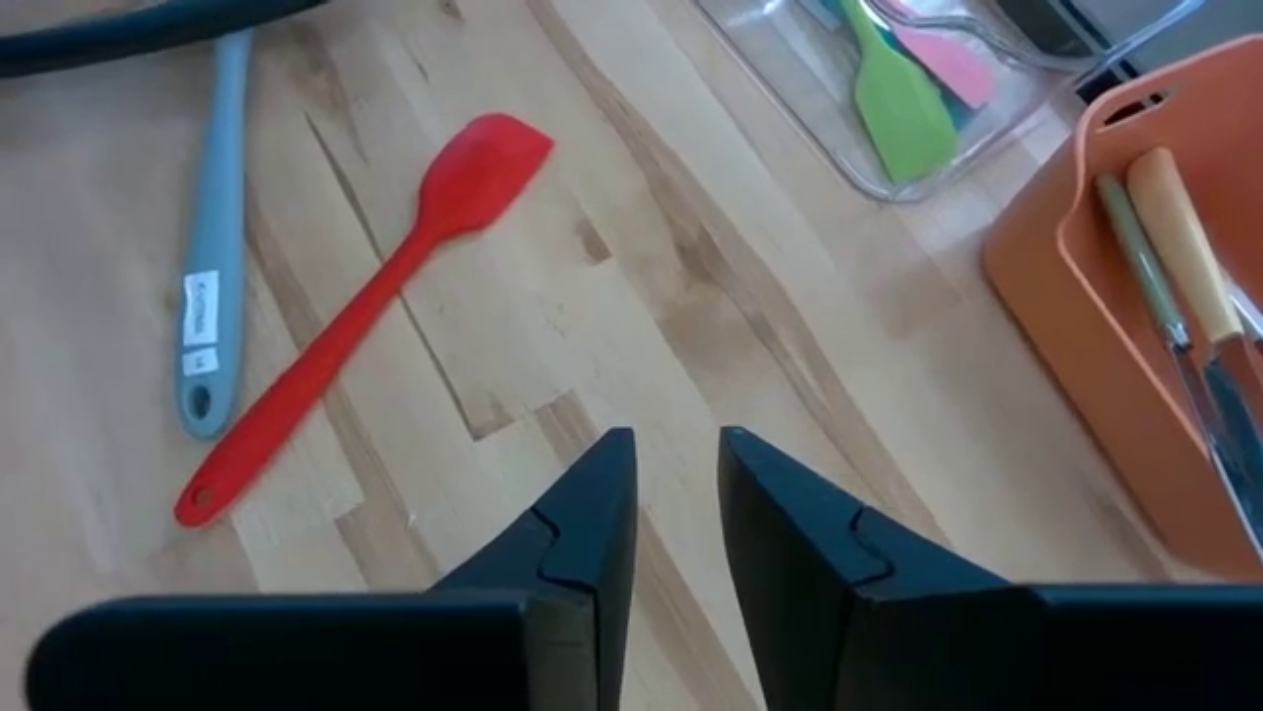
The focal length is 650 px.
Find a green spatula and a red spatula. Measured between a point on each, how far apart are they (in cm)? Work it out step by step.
Green spatula: pixel (900, 105), depth: about 30.8 cm
Red spatula: pixel (480, 174), depth: about 27.8 cm
Offset across the image: about 20.0 cm
Depth offset = 30.8 - 27.8 = 3.0 cm
Distance = sqrt(offset across the image^2 + depth offset^2) = sqrt(20.0^2 + 3.0^2) = 20.2 cm
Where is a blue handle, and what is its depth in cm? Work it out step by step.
Pixel: (208, 326)
Edge pixels: (191, 233), (242, 235)
Span in pixels = sqrt((242 - 191)^2 + (235 - 233)^2) = 51 px
Real span: about 1.9 cm
Depth = focal length * real span / span in pixels = 650 * 1.9 / 51 = 24.2 cm
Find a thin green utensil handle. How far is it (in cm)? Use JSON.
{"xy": [1133, 239], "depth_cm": 28.5}
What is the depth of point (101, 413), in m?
0.234
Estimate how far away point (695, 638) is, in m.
0.233
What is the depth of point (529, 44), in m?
0.310
